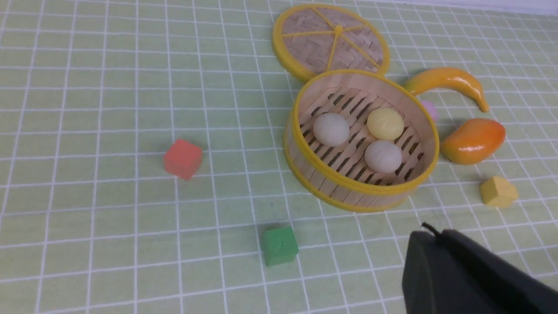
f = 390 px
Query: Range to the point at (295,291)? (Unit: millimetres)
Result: 470 millimetres
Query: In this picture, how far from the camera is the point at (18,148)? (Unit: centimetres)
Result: 49.8 centimetres
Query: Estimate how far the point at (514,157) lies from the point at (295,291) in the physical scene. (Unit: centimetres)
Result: 47.4 centimetres
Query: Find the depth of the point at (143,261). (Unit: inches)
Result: 17.8 inches
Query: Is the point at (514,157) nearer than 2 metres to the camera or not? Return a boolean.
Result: True
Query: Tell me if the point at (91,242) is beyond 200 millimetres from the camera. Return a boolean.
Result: True
